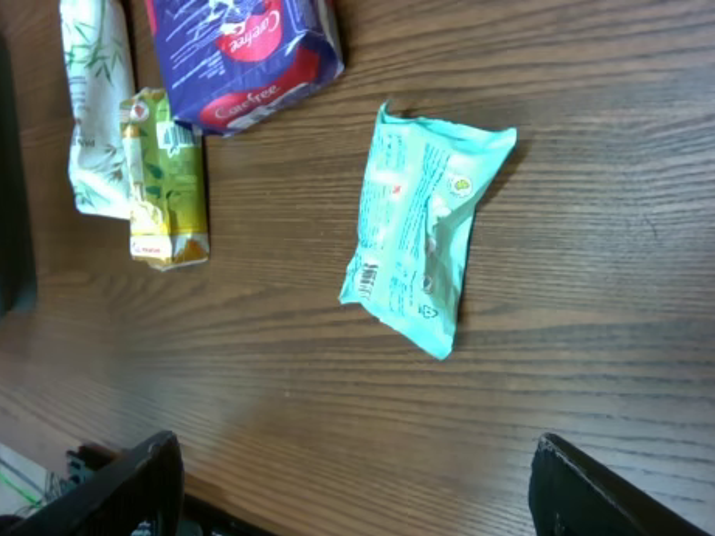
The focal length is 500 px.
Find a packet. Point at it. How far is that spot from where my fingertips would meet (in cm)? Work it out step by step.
Where the fingertips would meet: at (352, 460), depth ≈ 9.5 cm
Packet: at (436, 160), depth ≈ 25.2 cm
Forward = object depth - fingertip depth = 25.2 - 9.5 = 15.7 cm
Right of the fingertips ≈ 4.2 cm
Down from the fingertips ≈ -9.3 cm
Straight-line distance = sqrt(forward^2 + right^2 + down^2) = sqrt(15.7^2 + 4.2^2 + (-9.3)^2) = 18.7 cm
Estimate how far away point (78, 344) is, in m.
0.56
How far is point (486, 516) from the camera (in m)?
0.30
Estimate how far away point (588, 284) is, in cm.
25.0
